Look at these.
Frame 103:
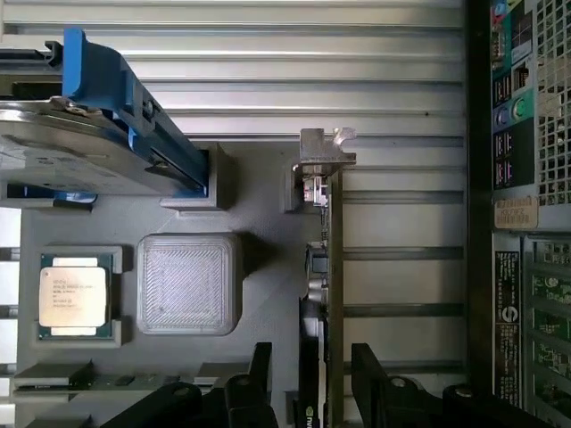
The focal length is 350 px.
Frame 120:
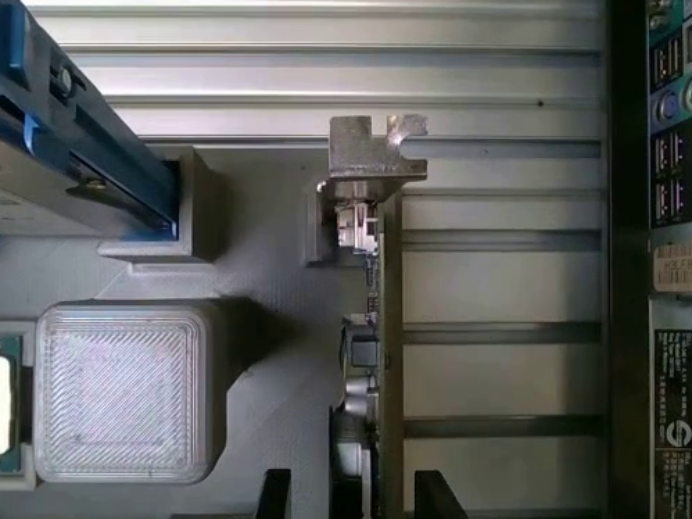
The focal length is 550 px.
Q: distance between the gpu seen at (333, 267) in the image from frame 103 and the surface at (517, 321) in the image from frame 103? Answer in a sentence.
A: The Euclidean distance from the gpu seen at (333, 267) in the image from frame 103 to the surface at (517, 321) in the image from frame 103 measures 0.146 m.
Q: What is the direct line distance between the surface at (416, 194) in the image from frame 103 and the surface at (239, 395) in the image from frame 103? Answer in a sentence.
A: distance from the surface at (416, 194) in the image from frame 103 to the surface at (239, 395) in the image from frame 103 is roughly 0.197 m
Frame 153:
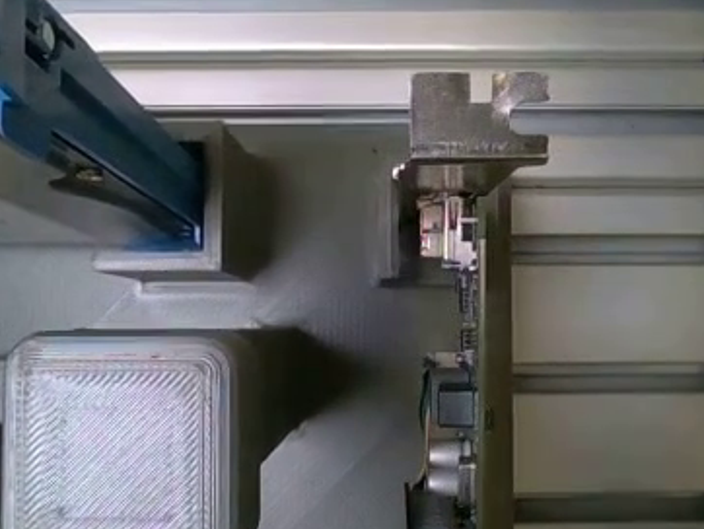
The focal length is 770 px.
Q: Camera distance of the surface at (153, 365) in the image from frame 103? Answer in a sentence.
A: The surface at (153, 365) in the image from frame 103 is at a depth of 0.232 m.
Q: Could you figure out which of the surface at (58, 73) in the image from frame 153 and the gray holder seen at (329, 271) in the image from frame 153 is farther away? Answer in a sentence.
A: Of the surface at (58, 73) in the image from frame 153 and the gray holder seen at (329, 271) in the image from frame 153, the one with the larger depth is the gray holder seen at (329, 271) in the image from frame 153.
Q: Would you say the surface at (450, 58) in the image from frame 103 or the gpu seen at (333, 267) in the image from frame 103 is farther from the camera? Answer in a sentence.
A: For the surface at (450, 58) in the image from frame 103 versus the gpu seen at (333, 267) in the image from frame 103, the deeper object is the surface at (450, 58) in the image from frame 103.
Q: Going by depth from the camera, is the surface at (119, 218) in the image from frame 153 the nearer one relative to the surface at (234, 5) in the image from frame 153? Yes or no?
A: yes
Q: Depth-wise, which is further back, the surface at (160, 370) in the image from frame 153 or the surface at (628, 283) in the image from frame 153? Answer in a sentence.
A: Between the surface at (160, 370) in the image from frame 153 and the surface at (628, 283) in the image from frame 153, the one lying at greater depth is the surface at (628, 283) in the image from frame 153.
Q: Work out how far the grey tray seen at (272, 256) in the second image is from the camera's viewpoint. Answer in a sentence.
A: The grey tray seen at (272, 256) in the second image is at a depth of 0.224 m.
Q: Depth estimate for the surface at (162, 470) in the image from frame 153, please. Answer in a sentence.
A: The camera is separated from the surface at (162, 470) in the image from frame 153 by 0.087 m.
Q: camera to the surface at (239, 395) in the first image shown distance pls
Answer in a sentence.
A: Measured from the camera, the surface at (239, 395) in the first image shown is 0.093 m away.
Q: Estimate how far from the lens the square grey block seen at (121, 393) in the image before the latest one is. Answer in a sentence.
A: Along the camera's viewing axis, the square grey block seen at (121, 393) in the image before the latest one is 0.080 m out.
